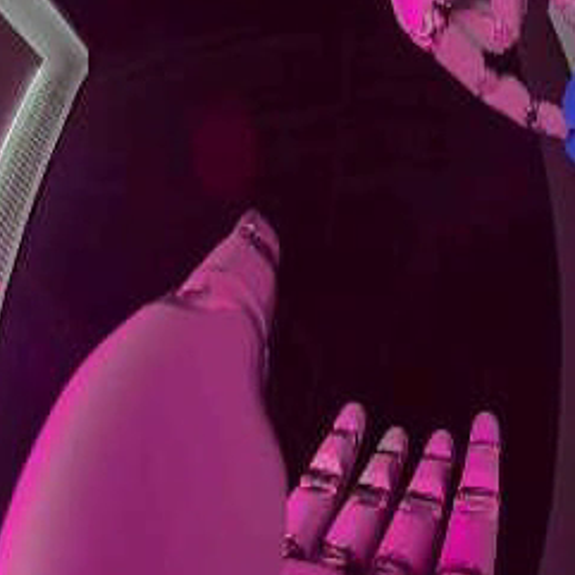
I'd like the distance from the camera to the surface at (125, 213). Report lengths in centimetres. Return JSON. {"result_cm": 105.1}
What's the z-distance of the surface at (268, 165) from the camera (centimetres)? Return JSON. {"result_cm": 94.4}
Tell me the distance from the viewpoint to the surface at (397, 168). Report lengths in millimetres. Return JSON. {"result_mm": 834}
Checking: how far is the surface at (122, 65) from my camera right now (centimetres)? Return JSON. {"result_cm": 149.8}
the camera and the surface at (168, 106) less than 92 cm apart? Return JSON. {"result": false}
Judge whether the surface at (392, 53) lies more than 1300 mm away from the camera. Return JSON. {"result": false}
